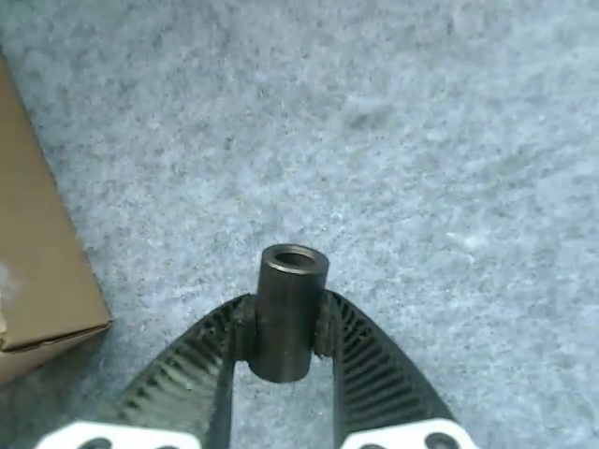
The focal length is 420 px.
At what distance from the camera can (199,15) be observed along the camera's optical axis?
6.66 inches

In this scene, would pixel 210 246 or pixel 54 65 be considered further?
pixel 54 65

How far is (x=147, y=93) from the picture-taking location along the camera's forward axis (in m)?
0.172

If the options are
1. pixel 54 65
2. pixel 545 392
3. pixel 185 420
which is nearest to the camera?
pixel 185 420

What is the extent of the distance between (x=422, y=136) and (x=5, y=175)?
0.149 m

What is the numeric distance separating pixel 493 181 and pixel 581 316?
0.166 ft

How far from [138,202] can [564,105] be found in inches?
6.23

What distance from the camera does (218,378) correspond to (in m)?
0.089

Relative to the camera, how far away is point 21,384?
17.8 centimetres

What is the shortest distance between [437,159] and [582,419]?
0.095 metres

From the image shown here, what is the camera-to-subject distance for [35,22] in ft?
0.614

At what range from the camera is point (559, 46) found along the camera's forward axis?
140 millimetres

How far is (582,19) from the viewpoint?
139mm

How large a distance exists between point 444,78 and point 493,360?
9.7cm

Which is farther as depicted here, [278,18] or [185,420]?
[278,18]

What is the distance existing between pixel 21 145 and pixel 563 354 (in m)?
0.210

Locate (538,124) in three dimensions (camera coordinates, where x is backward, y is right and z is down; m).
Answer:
(-0.140, 0.075, -0.033)

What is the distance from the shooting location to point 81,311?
155 mm

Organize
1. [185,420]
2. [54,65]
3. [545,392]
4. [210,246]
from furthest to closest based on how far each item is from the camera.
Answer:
[54,65], [210,246], [545,392], [185,420]

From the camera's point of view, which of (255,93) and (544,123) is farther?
(255,93)

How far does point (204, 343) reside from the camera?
3.89 inches

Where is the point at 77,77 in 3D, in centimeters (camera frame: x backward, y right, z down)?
(-18.0, -9.9, -6.3)

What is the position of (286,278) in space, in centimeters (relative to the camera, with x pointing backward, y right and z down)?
(-10.6, -0.6, 1.3)
